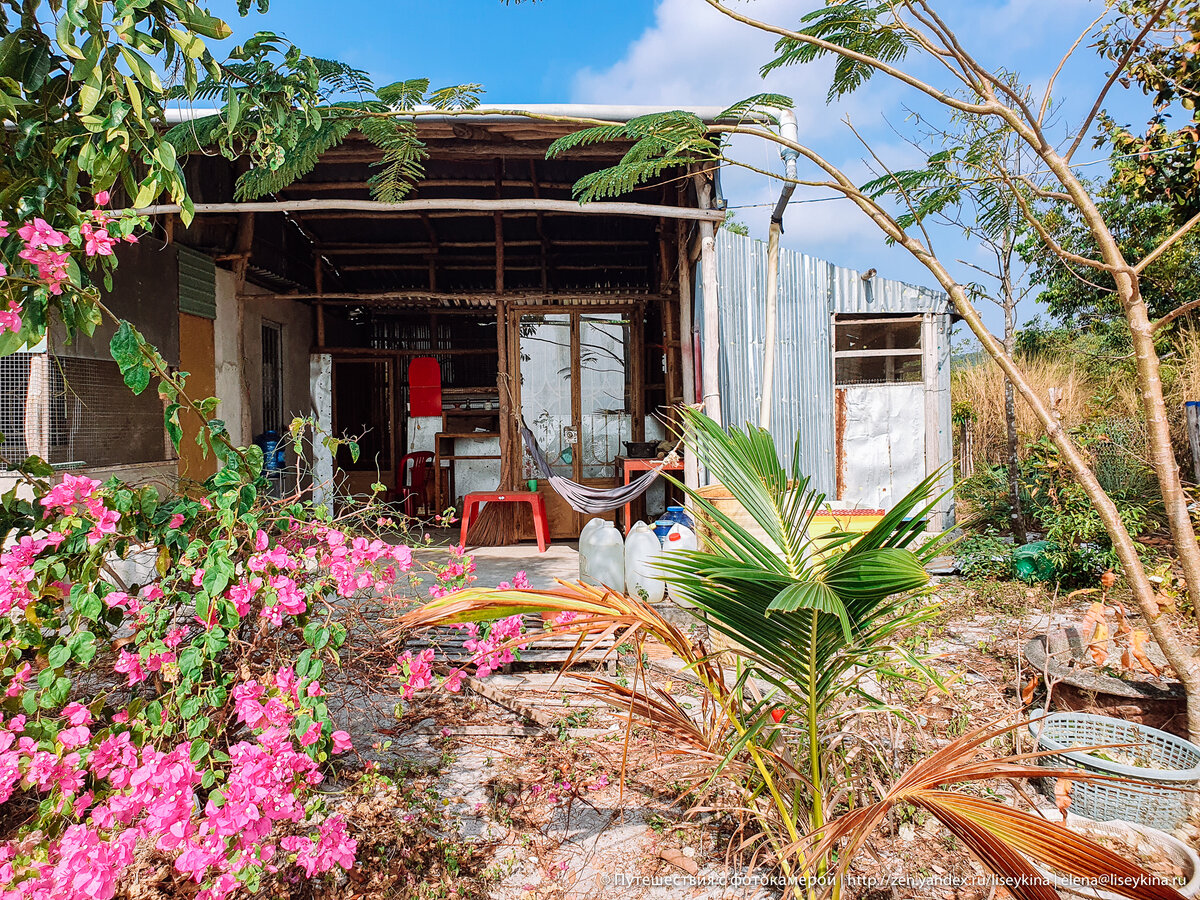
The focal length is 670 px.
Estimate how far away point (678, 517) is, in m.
4.410
